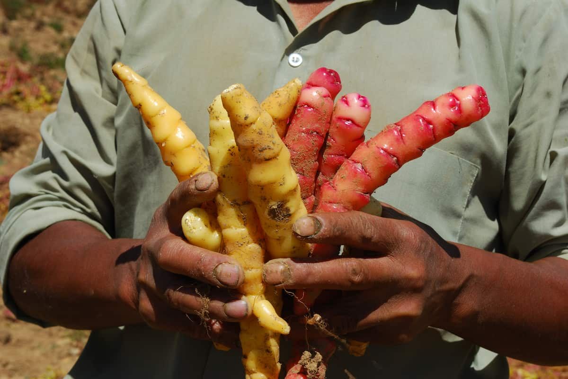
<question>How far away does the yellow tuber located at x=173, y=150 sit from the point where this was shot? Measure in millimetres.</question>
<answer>617 millimetres</answer>
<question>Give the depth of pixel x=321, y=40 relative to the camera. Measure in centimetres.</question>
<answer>71.3 centimetres</answer>
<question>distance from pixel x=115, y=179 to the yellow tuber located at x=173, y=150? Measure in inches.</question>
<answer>6.2 inches</answer>
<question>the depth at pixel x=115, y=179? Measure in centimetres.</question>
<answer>76.1 centimetres</answer>
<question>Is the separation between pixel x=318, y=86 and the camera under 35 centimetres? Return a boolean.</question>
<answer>false</answer>
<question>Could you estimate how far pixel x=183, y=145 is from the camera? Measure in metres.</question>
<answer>0.617 metres</answer>
